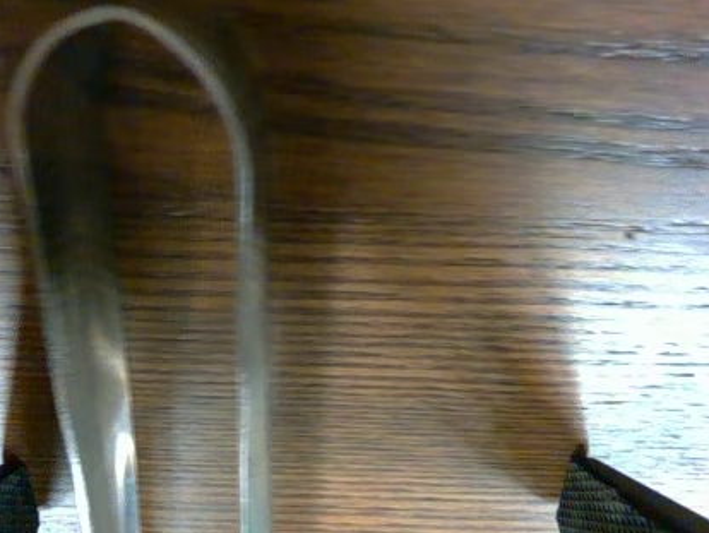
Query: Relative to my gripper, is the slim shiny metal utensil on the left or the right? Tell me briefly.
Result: Left, no doubt.
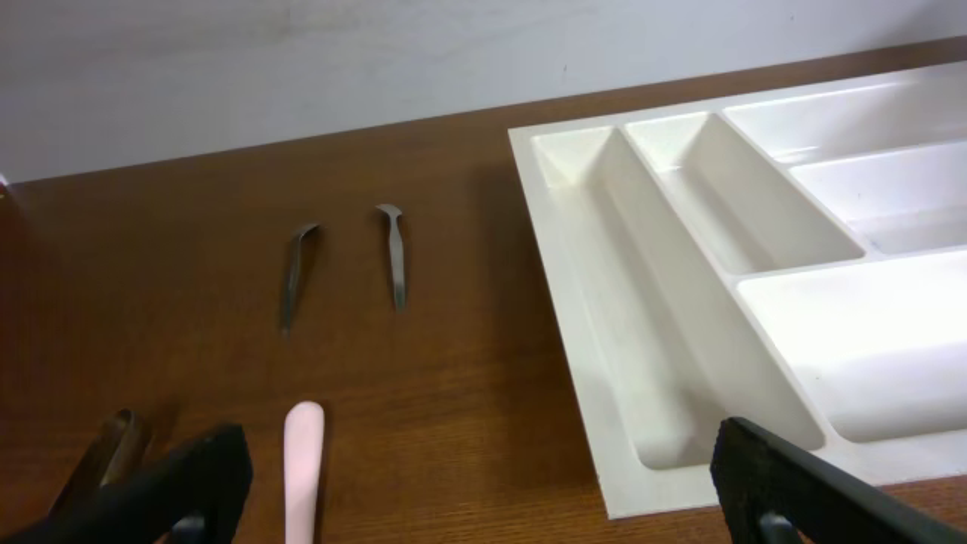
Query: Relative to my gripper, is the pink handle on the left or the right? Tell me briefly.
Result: Left, no doubt.
